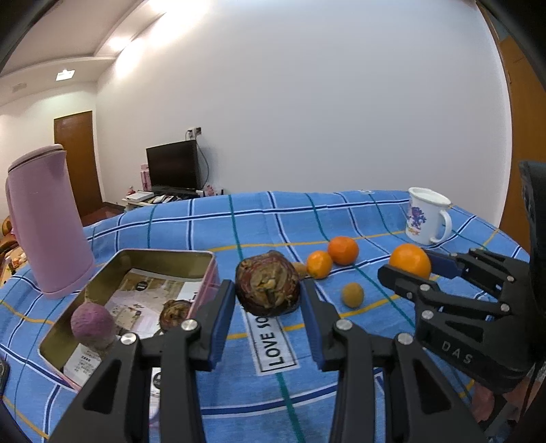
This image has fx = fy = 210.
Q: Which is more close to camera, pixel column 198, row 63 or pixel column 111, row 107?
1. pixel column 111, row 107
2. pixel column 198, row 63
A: 2.
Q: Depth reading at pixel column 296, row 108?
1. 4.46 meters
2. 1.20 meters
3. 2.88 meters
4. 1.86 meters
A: 2.
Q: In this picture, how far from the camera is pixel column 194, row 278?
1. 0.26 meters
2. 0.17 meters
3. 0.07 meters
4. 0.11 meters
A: 1.
